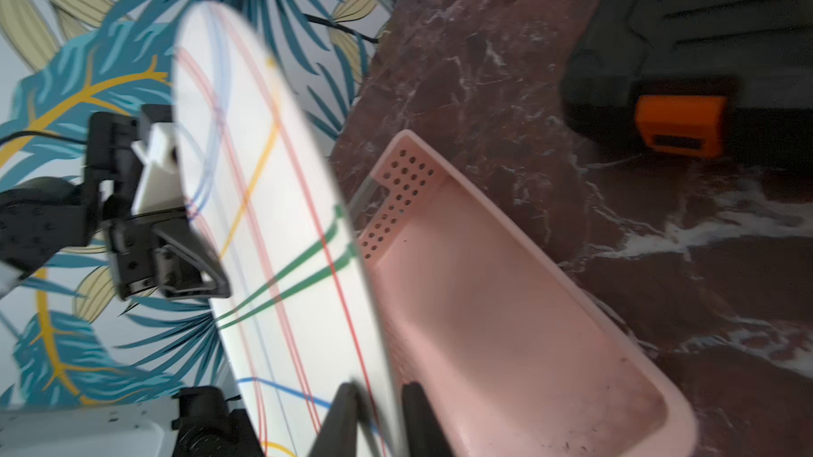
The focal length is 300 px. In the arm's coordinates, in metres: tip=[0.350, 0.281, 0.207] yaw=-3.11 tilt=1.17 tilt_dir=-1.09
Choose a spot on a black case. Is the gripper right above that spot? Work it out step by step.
Black case: at (695, 29)
Spot straight below the gripper: (575, 406)
Gap right in the image ≈ 0.129 m
Gap up in the image ≈ 0.164 m
Image right, in the arm's axes = (cos(yaw), sin(yaw)) = (cos(-3.11), sin(-3.11)) = (-1.000, -0.032)
Image up, in the arm's axes = (-sin(yaw), cos(yaw)) = (0.032, -1.000)
Move = gap right · image right + gap up · image up = 0.129 · (-1.000, -0.032) + 0.164 · (0.032, -1.000) = (-0.124, -0.168) m
Goal = tip + move = (0.350, 0.281) + (-0.124, -0.168) = (0.226, 0.113) m
Distance to move = √((-0.124)² + (-0.168)²) = 0.209 m
Lined up (within 0.02 m)? 0.209 ≥ 0.02, so no
